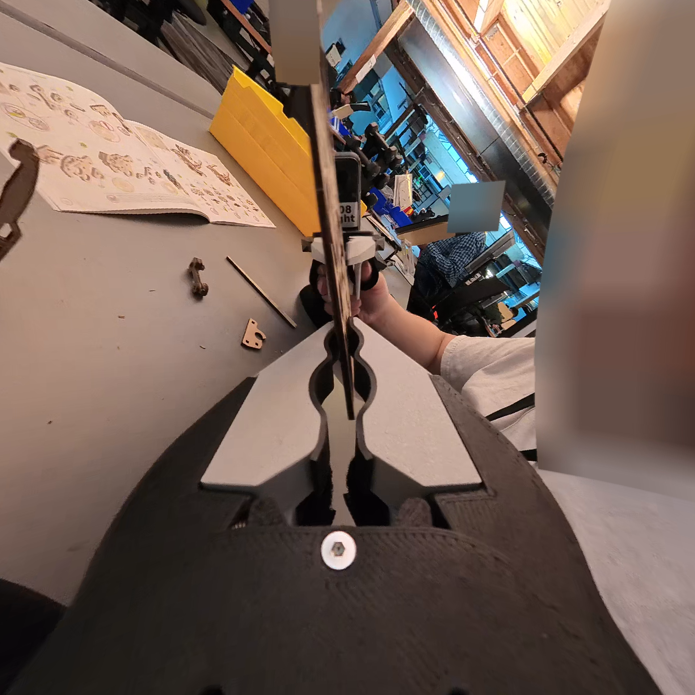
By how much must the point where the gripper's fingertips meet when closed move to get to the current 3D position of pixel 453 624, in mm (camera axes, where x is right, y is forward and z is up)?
(16, -111, -54)

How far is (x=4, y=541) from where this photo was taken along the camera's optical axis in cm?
10.5

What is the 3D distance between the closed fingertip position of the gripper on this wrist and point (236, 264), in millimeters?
218

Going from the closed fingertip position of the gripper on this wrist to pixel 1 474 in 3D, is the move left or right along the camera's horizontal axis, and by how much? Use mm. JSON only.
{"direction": "left", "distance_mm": 134}

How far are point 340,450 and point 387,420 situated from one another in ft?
0.681

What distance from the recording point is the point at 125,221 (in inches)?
9.36

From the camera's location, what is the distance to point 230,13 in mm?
1778

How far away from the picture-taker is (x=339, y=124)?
4136 millimetres

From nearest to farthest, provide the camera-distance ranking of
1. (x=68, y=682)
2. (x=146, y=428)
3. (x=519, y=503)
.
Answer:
1. (x=68, y=682)
2. (x=519, y=503)
3. (x=146, y=428)

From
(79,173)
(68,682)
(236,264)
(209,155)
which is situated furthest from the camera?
(209,155)

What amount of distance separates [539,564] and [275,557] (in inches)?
1.82

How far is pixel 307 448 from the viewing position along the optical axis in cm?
7.2

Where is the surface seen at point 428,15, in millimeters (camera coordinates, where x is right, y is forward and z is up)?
(1230, 4432, 5043)

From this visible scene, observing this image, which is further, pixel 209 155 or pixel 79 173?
pixel 209 155

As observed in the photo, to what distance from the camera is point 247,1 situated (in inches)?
68.09

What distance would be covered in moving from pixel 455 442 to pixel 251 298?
27.8cm

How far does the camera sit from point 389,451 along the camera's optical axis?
7.1 cm

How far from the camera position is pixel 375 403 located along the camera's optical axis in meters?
0.085

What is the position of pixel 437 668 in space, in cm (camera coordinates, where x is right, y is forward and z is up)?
(1.2, 3.9, -4.3)

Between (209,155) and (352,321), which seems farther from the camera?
(209,155)

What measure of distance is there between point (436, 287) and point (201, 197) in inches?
79.76

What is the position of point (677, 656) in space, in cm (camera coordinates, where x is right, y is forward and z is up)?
(17.8, 15.8, -16.7)

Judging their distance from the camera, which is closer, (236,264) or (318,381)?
(318,381)

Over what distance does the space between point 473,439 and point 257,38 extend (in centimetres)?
284.3

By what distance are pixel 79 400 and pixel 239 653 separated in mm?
160

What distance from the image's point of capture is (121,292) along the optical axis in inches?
7.80

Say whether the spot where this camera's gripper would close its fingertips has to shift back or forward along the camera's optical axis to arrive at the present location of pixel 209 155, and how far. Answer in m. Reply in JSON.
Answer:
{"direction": "forward", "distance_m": 0.286}
